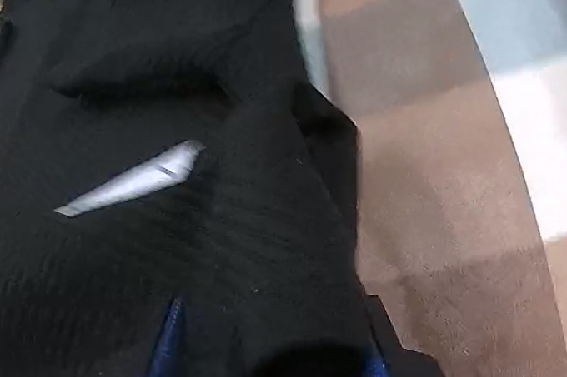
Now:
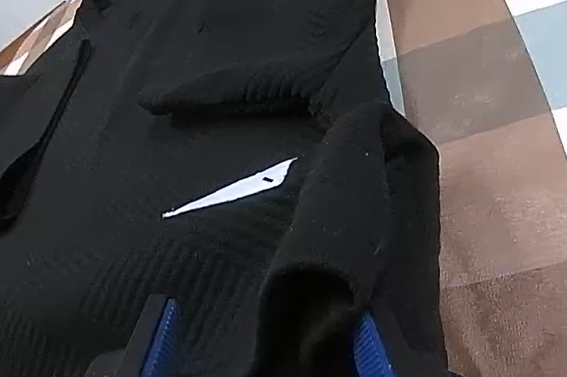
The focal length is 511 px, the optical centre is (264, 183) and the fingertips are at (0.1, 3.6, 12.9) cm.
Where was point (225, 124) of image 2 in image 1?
[135, 104]
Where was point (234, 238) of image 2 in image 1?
[145, 227]
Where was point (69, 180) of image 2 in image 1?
out of view
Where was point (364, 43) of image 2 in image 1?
[276, 11]
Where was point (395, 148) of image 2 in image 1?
[308, 126]
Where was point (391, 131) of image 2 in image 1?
[303, 107]
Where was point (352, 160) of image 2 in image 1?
[264, 140]
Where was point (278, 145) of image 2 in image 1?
[186, 125]
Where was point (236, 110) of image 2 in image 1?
[143, 89]
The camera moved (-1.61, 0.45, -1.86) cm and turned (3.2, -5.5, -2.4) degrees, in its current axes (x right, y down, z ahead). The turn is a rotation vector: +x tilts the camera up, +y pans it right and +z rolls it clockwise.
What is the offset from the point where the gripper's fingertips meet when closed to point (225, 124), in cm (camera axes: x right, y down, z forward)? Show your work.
In image 1: (135, 104)
Lens distortion: too large to triangulate
Depth: about 25.5 cm
Right of the camera = (x - centre x) * depth / focal length = (225 - 264) * 25.5 / 511 = -1.9 cm
Down from the camera = (y - centre y) * depth / focal length = (124 - 183) * 25.5 / 511 = -2.9 cm
From the fingertips = (right, down, depth) - fingertips = (-1.9, -2.9, 25.5) - (0.1, 3.6, 12.9) = (-2.0, -6.5, 12.6) cm
Would closing now pinch that exact spot? no
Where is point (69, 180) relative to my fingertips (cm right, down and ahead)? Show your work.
In image 1: out of view, so can't triangulate
Depth: about 32.8 cm
Right of the camera: about -13.2 cm
Down from the camera: about -0.2 cm
From the fingertips = (right, down, depth) - fingertips = (-13.2, -0.2, 32.8) - (0.1, 3.6, 12.9) = (-13.3, -3.8, 19.9) cm
Would closing now pinch that exact spot? no
